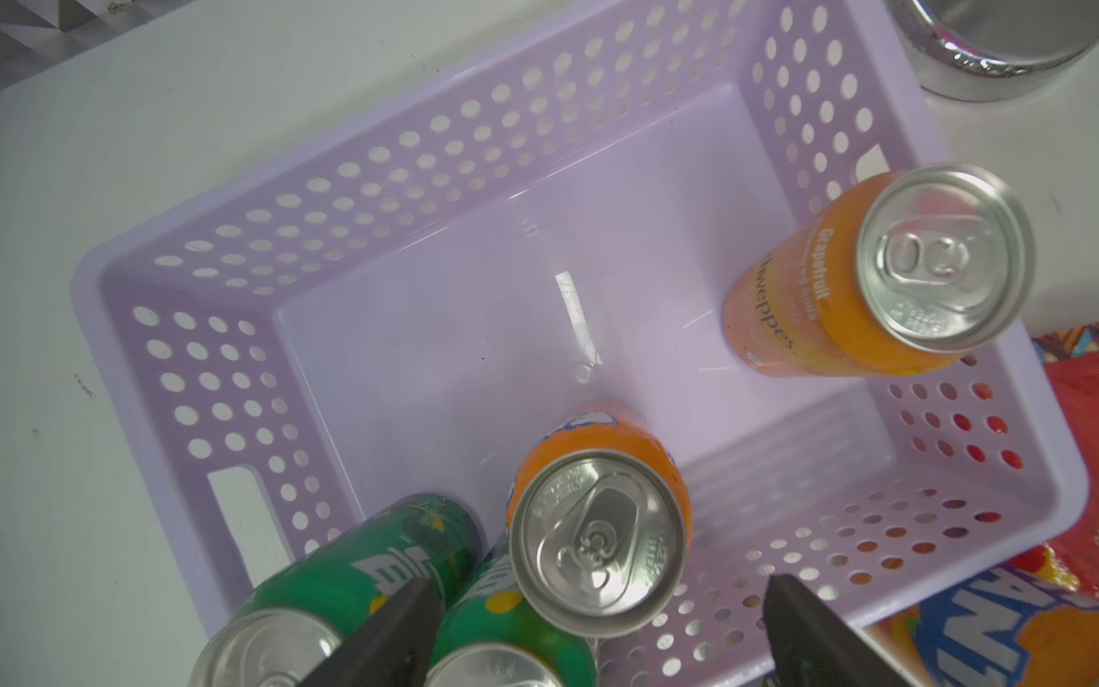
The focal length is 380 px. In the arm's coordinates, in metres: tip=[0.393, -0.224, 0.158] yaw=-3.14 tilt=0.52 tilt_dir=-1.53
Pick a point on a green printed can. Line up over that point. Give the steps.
Green printed can: pixel (498, 645)
Going straight down, the gripper lands at: (580, 546)
Error right in the image ≈ -0.026 m
Error up in the image ≈ -0.030 m
Image right, in the arm's axes = (cos(yaw), sin(yaw)) = (cos(-3.14), sin(-3.14)) = (-1.000, -0.002)
Image up, in the arm's axes = (-sin(yaw), cos(yaw)) = (0.002, -1.000)
Move = error right × image right + error up × image up = -0.026 × (-1.000, -0.002) + (-0.030) × (0.002, -1.000) = (0.026, 0.030) m
Target = tip + move = (0.393, -0.224) + (0.026, 0.030) = (0.419, -0.194) m
Length of the move = √(0.026² + 0.030²) = 0.040 m
Lined up before the move (within 0.02 m)? 0.040 ≥ 0.02, so no
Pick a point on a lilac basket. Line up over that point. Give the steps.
Lilac basket: pixel (482, 263)
Going straight down, the gripper lands at: (580, 546)
Error right in the image ≈ -0.060 m
Error up in the image ≈ 0.115 m
Image right, in the arm's axes = (cos(yaw), sin(yaw)) = (cos(-3.14), sin(-3.14)) = (-1.000, -0.002)
Image up, in the arm's axes = (-sin(yaw), cos(yaw)) = (0.002, -1.000)
Move = error right × image right + error up × image up = -0.060 × (-1.000, -0.002) + 0.115 × (0.002, -1.000) = (0.060, -0.115) m
Target = tip + move = (0.393, -0.224) + (0.060, -0.115) = (0.453, -0.339) m
Length of the move = √(0.060² + (-0.115)²) = 0.130 m
Lined up before the move (within 0.02 m)? 0.130 ≥ 0.02, so no
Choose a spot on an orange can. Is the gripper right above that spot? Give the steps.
Orange can: pixel (902, 280)
Going straight down, the gripper lands at: (580, 546)
Error right in the image ≈ 0.099 m
Error up in the image ≈ 0.076 m
Image right, in the arm's axes = (cos(yaw), sin(yaw)) = (cos(-3.14), sin(-3.14)) = (-1.000, -0.002)
Image up, in the arm's axes = (-sin(yaw), cos(yaw)) = (0.002, -1.000)
Move = error right × image right + error up × image up = 0.099 × (-1.000, -0.002) + 0.076 × (0.002, -1.000) = (-0.099, -0.076) m
Target = tip + move = (0.393, -0.224) + (-0.099, -0.076) = (0.294, -0.300) m
Length of the move = √((-0.099)² + (-0.076)²) = 0.125 m
Lined up (within 0.02 m)? 0.125 ≥ 0.02, so no
